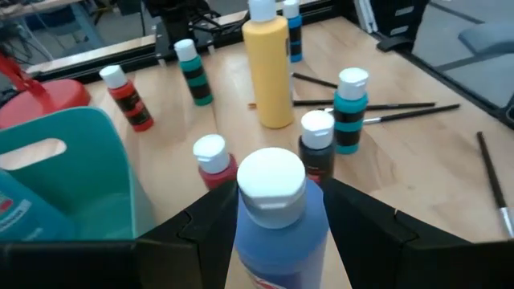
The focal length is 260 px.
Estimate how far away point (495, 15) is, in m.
2.135
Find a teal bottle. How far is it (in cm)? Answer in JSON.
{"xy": [189, 60], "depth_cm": 37.3}
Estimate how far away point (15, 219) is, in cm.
22.2
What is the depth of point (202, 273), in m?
0.063
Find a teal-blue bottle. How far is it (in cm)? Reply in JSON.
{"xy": [350, 95], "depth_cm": 25.7}
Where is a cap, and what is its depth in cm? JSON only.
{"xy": [271, 168], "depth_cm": 10.4}
